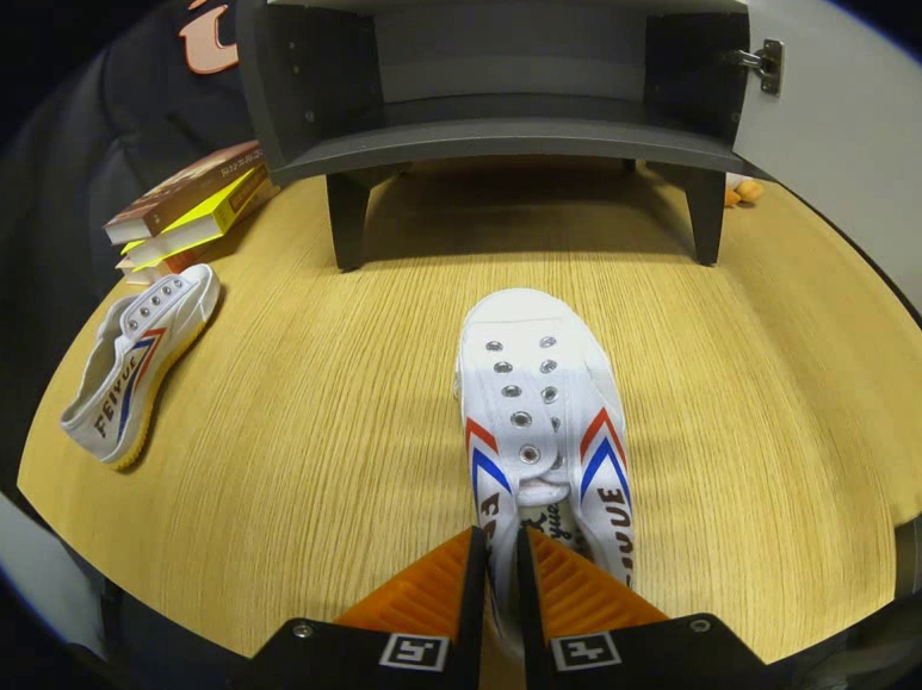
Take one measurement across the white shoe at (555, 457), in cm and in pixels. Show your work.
True span: about 6.2 cm
Edges: (470, 470), (626, 448)
Apparent span = sqrt((626 - 470)^2 + (470 - 448)^2) = 158 px
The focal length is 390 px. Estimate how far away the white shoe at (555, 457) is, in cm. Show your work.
Depth = focal length * true span / apparent span = 390 * 6.2 / 158 = 15.3 cm
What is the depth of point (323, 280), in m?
0.293
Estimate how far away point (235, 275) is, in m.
0.311
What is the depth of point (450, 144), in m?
0.200
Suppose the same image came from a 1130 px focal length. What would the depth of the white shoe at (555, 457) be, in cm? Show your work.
Depth = focal length * true span / apparent span = 1130 * 6.2 / 158 = 44.3 cm
